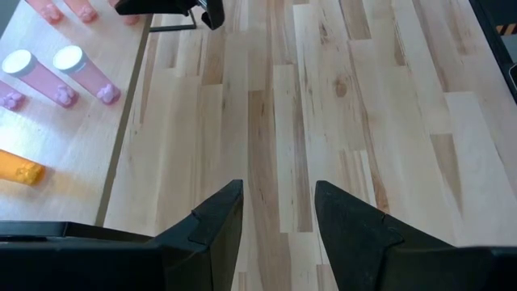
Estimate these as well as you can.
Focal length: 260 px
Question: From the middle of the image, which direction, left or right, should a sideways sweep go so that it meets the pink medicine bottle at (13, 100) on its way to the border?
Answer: left

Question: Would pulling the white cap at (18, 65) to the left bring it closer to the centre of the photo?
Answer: no

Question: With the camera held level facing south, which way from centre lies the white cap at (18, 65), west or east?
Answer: east

